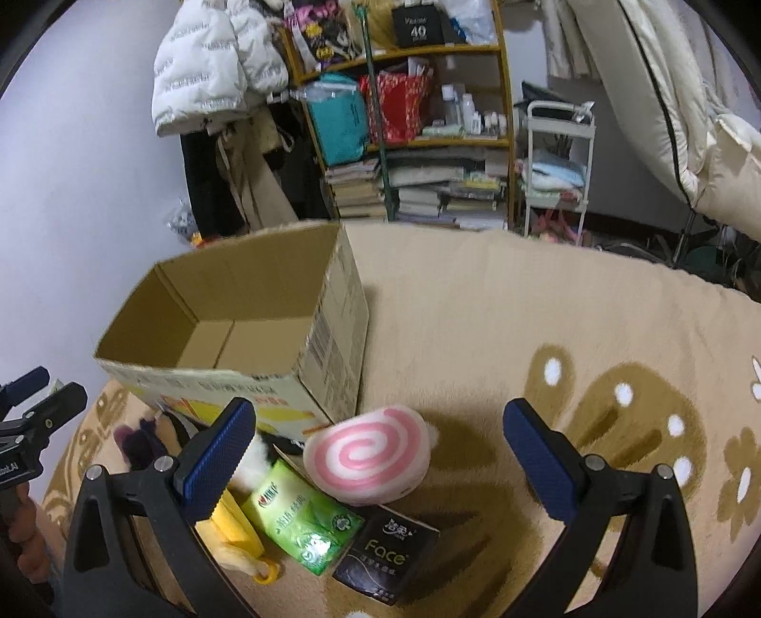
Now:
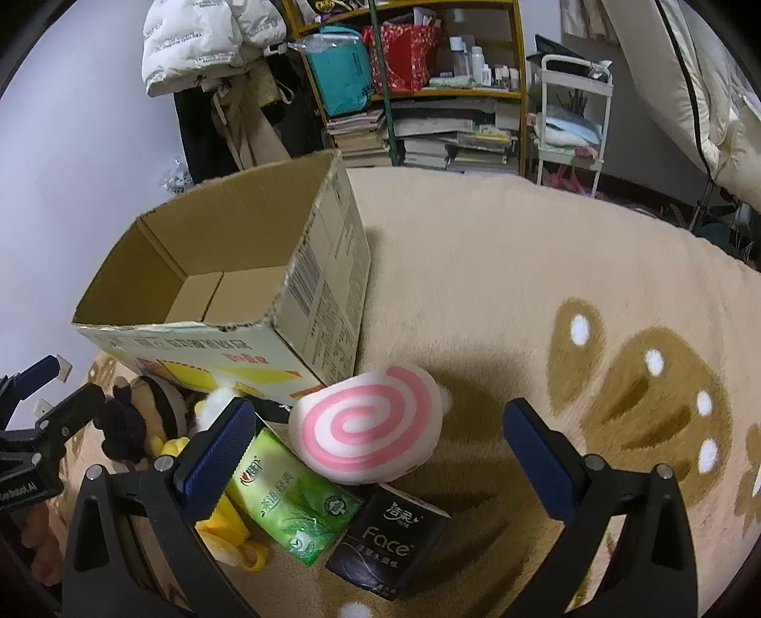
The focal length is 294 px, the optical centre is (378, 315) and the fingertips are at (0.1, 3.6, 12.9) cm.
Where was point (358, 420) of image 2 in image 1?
[361, 450]
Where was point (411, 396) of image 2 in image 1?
[404, 432]
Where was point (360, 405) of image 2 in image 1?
[363, 439]
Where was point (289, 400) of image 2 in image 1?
[301, 436]
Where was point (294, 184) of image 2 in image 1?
[306, 254]
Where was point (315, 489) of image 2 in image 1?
[324, 509]
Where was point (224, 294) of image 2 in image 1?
[235, 341]
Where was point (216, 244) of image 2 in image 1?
[229, 295]
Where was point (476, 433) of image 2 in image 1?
[460, 462]
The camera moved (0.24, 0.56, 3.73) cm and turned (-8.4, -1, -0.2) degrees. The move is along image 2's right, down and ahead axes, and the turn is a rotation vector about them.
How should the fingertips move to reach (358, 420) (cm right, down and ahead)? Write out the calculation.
In image 1: (361, 450)
Lens distortion: too large to triangulate
Depth by eye: about 13.5 cm
Right of the camera: about -1.0 cm
Down from the camera: about 5.0 cm
Offset = (right, down, depth) - fingertips = (-1.0, 5.0, 13.5) - (0.1, 3.6, 12.9) = (-1.1, 1.4, 0.6) cm
Between the fingers? maybe
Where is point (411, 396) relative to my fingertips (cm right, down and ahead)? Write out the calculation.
In image 1: (404, 432)
Lens distortion: too large to triangulate
Depth by eye: about 13.8 cm
Right of the camera = (x - centre x) * depth / focal length = (411 - 378) * 13.8 / 294 = 1.5 cm
Down from the camera = (y - centre y) * depth / focal length = (396 - 315) * 13.8 / 294 = 3.8 cm
Offset = (right, down, depth) - fingertips = (1.5, 3.8, 13.8) - (0.1, 3.6, 12.9) = (1.4, 0.2, 0.9) cm
Between the fingers? maybe
